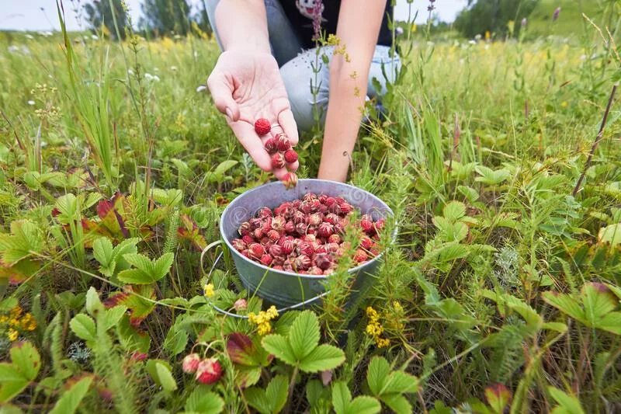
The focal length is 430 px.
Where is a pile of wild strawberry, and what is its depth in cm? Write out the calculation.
Pixel: (306, 234)
Opposite edges: (231, 241), (383, 225)
Size in pixels = √((383 - 231)² + (241 - 225)²) = 153 px
Actual size ≈ 18.8 cm
Distance from the camera = focal length · actual size / size in pixels = 430 · 18.8 / 153 = 52.8 cm
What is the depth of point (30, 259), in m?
0.49
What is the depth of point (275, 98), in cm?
71.1
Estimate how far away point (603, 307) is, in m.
0.41
